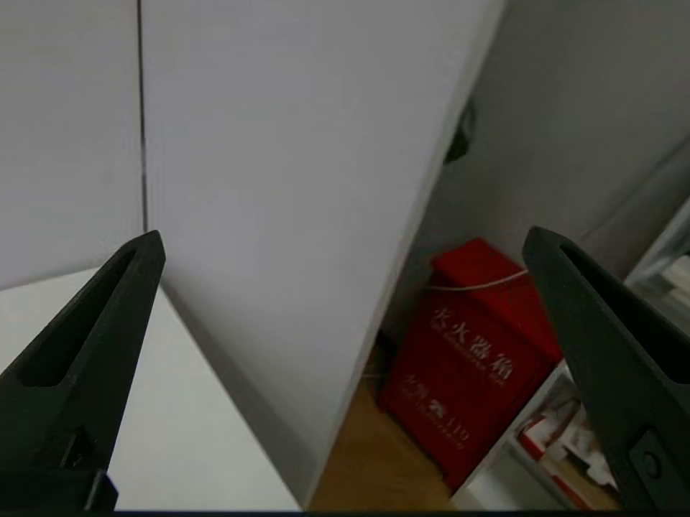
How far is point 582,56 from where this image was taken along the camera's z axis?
3.080 feet

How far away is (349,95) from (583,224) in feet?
2.664

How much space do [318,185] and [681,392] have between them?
38.1 cm

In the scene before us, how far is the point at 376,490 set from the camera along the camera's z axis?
118.2 cm

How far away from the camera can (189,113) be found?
51.9 cm

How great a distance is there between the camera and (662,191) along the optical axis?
911 mm

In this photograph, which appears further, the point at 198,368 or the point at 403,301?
the point at 403,301

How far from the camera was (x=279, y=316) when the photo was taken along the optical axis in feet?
1.832

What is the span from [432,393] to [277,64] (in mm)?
990

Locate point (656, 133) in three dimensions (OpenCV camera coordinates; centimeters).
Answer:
(56.1, -22.6, 89.1)

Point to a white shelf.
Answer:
(677, 312)

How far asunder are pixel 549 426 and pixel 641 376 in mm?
1055

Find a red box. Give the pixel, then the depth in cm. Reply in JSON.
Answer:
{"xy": [477, 359], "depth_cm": 107.6}

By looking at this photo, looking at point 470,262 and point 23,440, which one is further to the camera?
point 470,262

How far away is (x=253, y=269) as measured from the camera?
0.555 m

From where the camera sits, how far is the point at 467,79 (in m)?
0.337

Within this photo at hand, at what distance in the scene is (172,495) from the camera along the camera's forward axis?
45.2cm

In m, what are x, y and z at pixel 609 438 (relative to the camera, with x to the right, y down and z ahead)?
(0.051, 0.035, 0.094)

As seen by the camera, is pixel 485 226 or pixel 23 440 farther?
pixel 485 226
